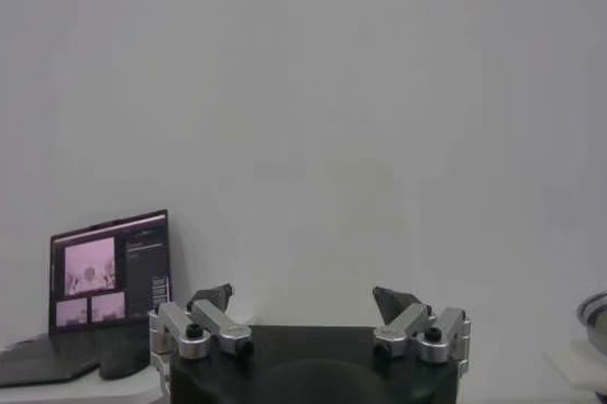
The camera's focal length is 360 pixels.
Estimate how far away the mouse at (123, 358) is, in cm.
52.4
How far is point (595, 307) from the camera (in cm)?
39.6
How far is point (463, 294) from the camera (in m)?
0.649
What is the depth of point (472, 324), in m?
0.645
